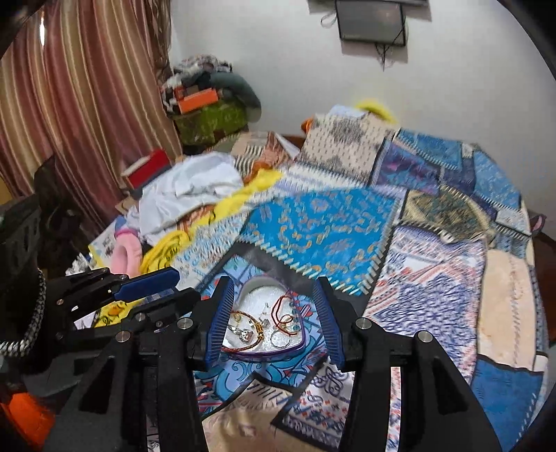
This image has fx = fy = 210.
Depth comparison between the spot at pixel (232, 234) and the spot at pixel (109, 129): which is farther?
The spot at pixel (109, 129).

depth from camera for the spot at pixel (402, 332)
~6.4 inches.

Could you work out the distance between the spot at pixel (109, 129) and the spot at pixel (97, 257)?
~45.3 inches.

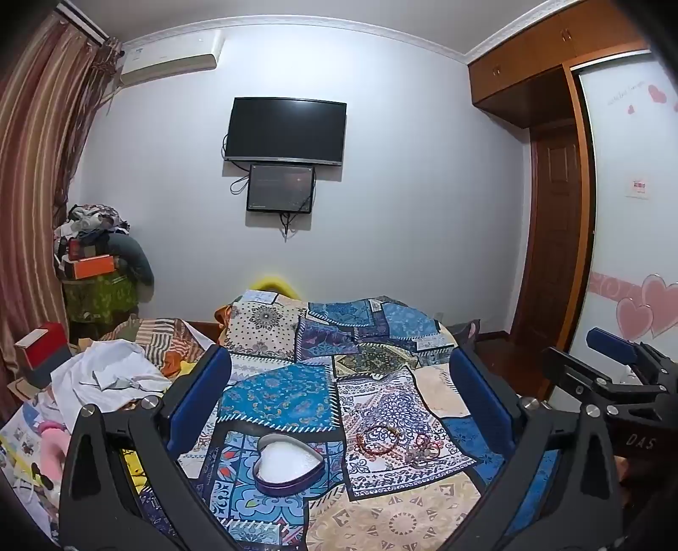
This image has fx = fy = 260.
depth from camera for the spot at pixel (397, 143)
~62.8 inches.

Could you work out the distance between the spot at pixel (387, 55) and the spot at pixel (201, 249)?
~76.6 inches.

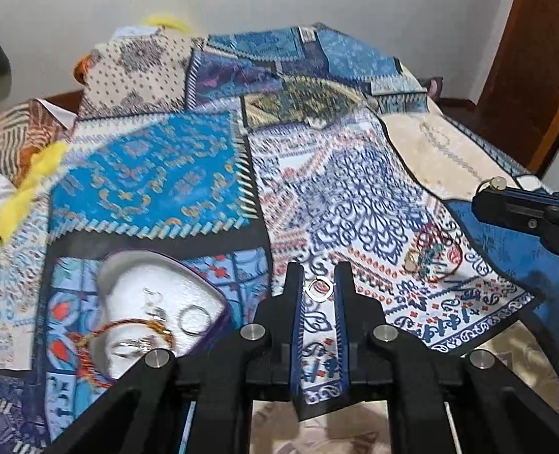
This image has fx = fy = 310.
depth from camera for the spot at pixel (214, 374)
~2.7 inches.

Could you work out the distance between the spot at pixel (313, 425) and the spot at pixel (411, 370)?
~3.6 inches.

